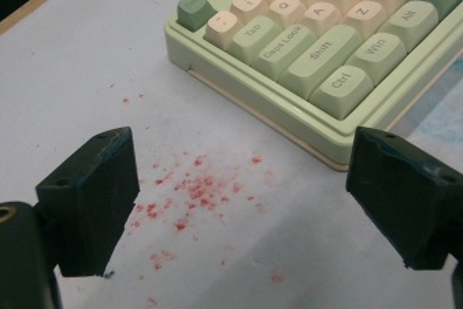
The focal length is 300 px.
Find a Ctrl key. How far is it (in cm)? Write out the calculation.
Pixel: (343, 91)
Edge pixels: (324, 110), (362, 70)
Apparent size = sqrt((362 - 324)**2 + (110 - 70)**2) = 55 px
Actual size ~ 2.3 cm
Depth = focal length * actual size / apparent size = 300 * 2.3 / 55 = 12.5 cm
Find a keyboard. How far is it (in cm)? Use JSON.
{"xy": [326, 65], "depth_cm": 13.3}
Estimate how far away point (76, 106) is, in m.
0.220
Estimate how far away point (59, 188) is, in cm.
6.9
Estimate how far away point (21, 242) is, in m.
0.061
